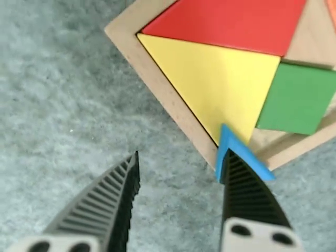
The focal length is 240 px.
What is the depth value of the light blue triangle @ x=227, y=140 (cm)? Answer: 12.9
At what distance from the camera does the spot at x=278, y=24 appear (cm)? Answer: 10.7
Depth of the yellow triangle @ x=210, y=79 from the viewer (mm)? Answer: 119
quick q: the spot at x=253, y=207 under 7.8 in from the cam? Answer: yes
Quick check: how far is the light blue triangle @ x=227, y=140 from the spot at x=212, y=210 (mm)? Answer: 69
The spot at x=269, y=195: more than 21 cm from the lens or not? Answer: no
